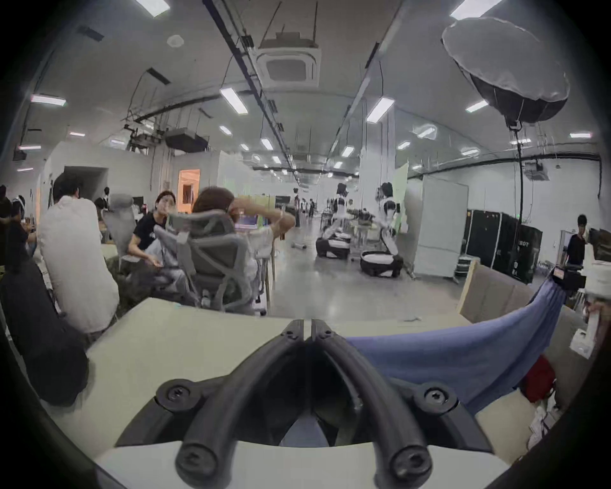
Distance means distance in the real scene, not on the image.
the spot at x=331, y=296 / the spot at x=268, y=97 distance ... 6.44 metres
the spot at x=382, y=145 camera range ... 5.02 metres
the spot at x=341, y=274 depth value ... 2.89 metres
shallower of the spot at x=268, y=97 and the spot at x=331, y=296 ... the spot at x=331, y=296
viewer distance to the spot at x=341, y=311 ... 1.88 metres
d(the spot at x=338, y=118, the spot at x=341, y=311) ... 6.67 metres
